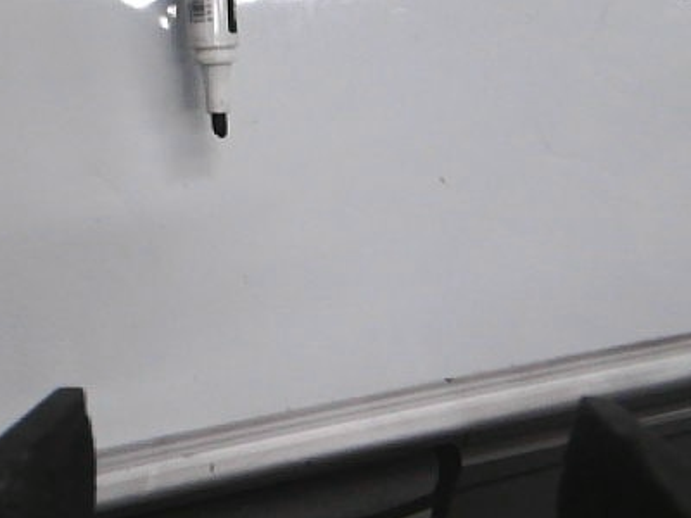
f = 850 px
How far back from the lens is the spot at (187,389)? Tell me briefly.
Its depth is about 29.1 cm.

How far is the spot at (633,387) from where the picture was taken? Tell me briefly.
Somewhere near 33.9 cm.

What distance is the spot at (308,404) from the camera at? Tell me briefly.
The spot at (308,404) sits about 30.6 cm away.

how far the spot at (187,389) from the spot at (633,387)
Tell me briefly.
Best guess: 17.3 cm.

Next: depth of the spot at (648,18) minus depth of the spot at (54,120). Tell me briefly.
It's 4.9 cm deeper.

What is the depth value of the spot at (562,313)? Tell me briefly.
It's about 32.6 cm away.

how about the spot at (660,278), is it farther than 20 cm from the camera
yes

